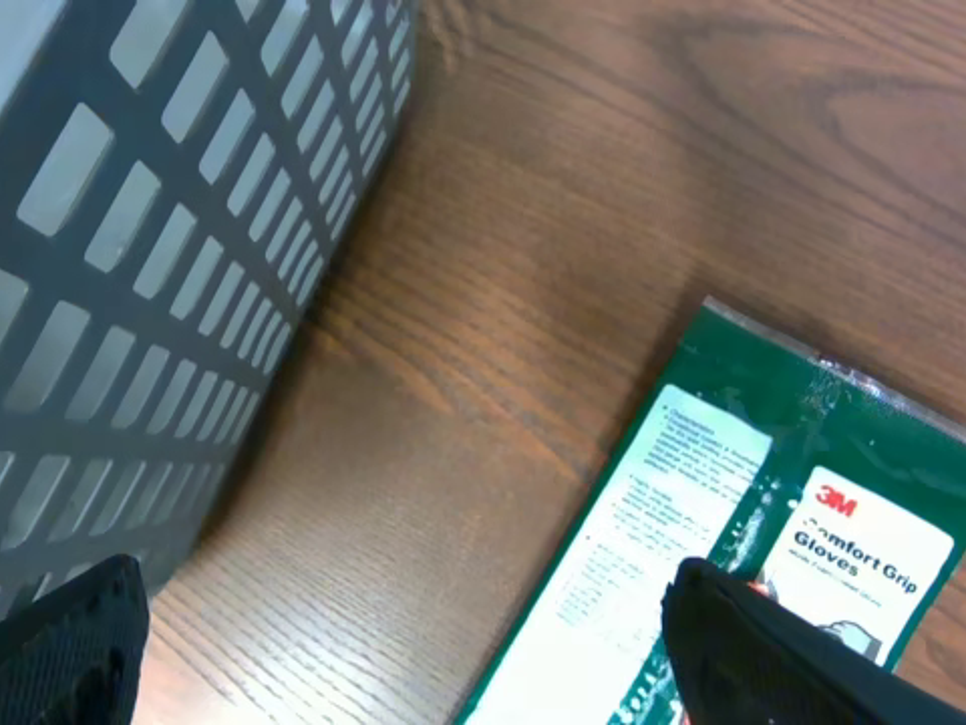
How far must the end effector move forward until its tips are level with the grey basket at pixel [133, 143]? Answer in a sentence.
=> Projected onto the approach axis, the distance from the fingertips to the grey basket at pixel [133, 143] comes to 9.0 cm.
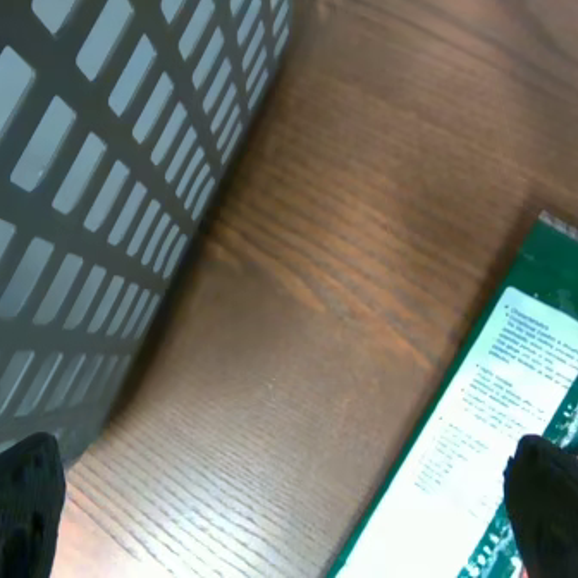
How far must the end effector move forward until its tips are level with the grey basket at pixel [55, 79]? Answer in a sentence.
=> Projected onto the approach axis, the distance from the fingertips to the grey basket at pixel [55, 79] comes to 9.3 cm.
